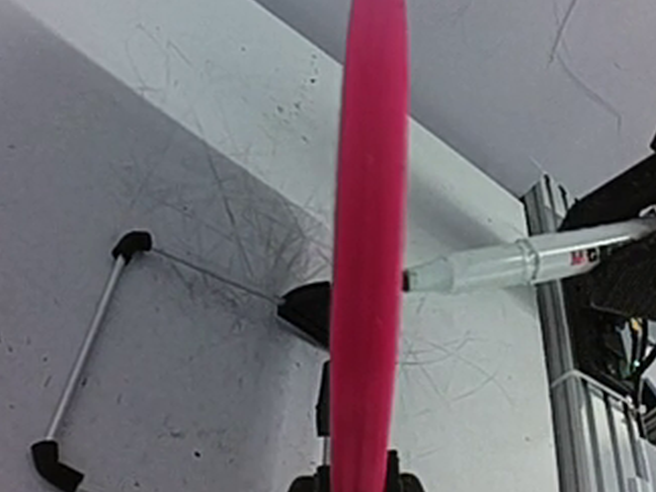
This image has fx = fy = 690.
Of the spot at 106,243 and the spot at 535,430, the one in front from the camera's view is the spot at 106,243.
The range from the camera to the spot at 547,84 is 0.70 metres.
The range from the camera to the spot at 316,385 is 0.39 metres.
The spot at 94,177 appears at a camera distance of 0.39 metres.
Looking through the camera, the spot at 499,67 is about 0.70 metres away.
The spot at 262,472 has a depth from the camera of 0.33 metres.
